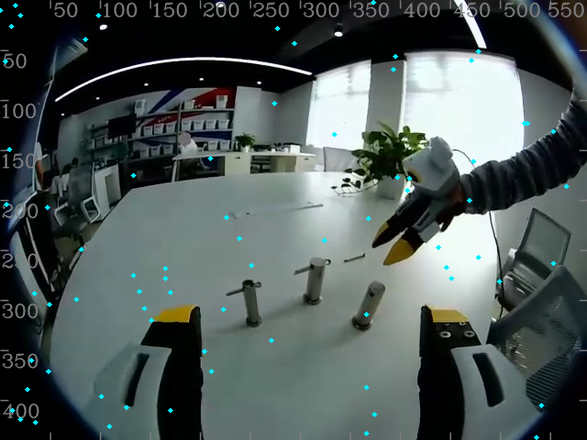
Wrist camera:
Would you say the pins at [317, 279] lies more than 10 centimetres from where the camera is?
yes
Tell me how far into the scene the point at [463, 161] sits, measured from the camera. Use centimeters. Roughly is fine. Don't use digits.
one hundred sixty-nine centimetres
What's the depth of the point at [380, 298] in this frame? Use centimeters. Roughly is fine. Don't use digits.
nineteen centimetres
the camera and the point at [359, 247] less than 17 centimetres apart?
no
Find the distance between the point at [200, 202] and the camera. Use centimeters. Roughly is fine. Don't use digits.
fifty-seven centimetres
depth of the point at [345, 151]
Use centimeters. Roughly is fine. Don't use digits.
one hundred eighty-seven centimetres
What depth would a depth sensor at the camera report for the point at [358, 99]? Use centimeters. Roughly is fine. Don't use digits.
two hundred ninety-one centimetres
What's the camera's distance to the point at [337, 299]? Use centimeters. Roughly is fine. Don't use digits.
twenty-six centimetres
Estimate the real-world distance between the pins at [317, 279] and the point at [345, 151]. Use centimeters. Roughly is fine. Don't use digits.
one hundred eighty-six centimetres
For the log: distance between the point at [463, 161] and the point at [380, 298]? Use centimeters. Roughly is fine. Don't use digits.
two hundred fifty centimetres
